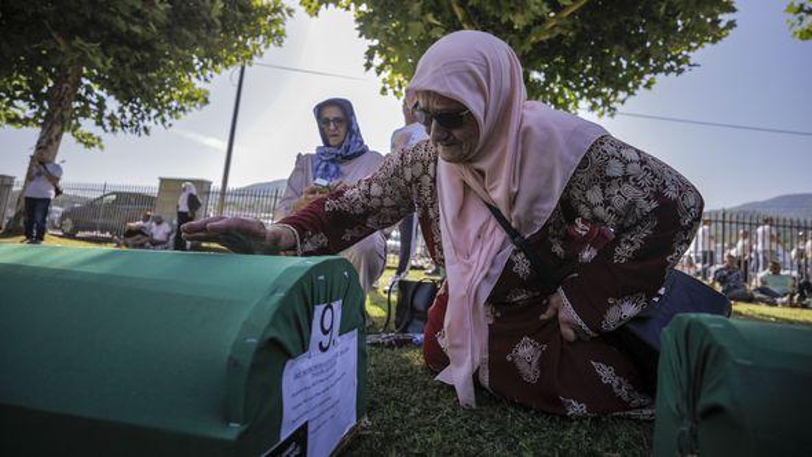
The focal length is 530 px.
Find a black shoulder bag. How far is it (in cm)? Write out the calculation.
Position in the image: (651, 314)
Endpoints: (483, 201), (728, 314)
Apparent span = √((728 - 483)² + (314 - 201)²) = 270 px
Real span ≈ 60.6 cm
Distance = focal length × real span / apparent span = 530 × 60.6 / 270 = 119.0 cm
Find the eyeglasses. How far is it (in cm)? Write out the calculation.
Position in the image: (441, 117)
Endpoints: (414, 114), (464, 120)
Apparent span = √((464 - 414)² + (120 - 114)²) = 50 px
Real span ≈ 11.0 cm
Distance = focal length × real span / apparent span = 530 × 11.0 / 50 = 116.6 cm
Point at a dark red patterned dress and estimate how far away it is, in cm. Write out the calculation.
Position in the image: (582, 231)
Endpoints: (285, 219), (657, 289)
Apparent span = √((657 - 285)² + (289 - 219)²) = 379 px
Real span ≈ 85.2 cm
Distance = focal length × real span / apparent span = 530 × 85.2 / 379 = 119.1 cm
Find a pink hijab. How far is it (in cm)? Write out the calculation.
Position in the image: (493, 176)
Endpoints: (471, 405), (504, 44)
Apparent span = √((504 - 471)² + (405 - 44)²) = 363 px
Real span ≈ 83.1 cm
Distance = focal length × real span / apparent span = 530 × 83.1 / 363 = 121.3 cm
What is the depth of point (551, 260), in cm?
124.4
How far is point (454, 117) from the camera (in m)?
1.159
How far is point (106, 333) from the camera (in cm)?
68.3
